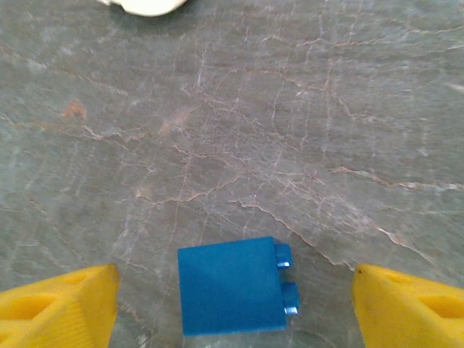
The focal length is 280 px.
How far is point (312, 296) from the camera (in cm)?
12.5
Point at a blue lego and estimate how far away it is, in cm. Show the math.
Location: (230, 293)
Opposite edges: (180, 291), (292, 281)
Size in pixels = √((292 - 180)² + (291 - 281)²) = 112 px
Real size ≈ 4.3 cm
Depth = focal length × real size / size in pixels = 280 × 4.3 / 112 = 10.8 cm
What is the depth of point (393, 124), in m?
0.137
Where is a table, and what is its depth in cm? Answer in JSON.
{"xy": [290, 109], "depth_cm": 15.1}
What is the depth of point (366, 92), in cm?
14.4
